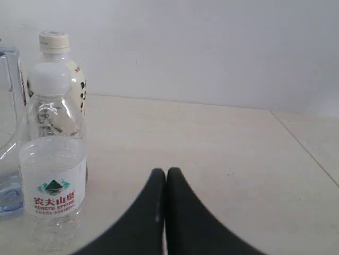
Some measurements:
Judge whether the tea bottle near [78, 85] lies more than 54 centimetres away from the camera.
no
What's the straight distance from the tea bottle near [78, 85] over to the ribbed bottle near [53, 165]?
10.3 centimetres
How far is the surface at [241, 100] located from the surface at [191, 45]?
20.8 centimetres
